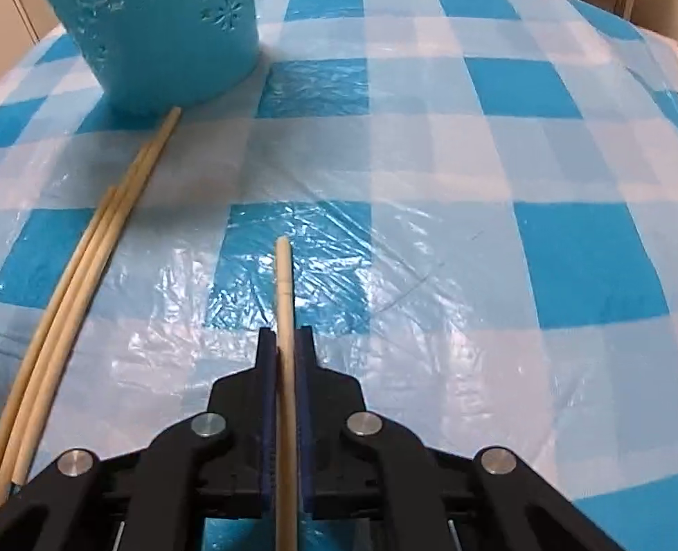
Query: More than 28 centimetres between the camera and the spot at (492, 195)? (Y/N)
Result: N.
Query: I want to know how far the spot at (44, 28) is from the spot at (532, 279). I need it in cm.
Result: 162.2 centimetres.
Query: What's the distance from my viewpoint to the spot at (381, 200), in cm?
Result: 16.4 centimetres.
Query: How far back from the lens is the spot at (414, 89), in cm?
Result: 20.2 centimetres.
Query: Tell me if the spot at (19, 410) is beyond 30 centimetres from the camera. (Y/N)
Result: N.
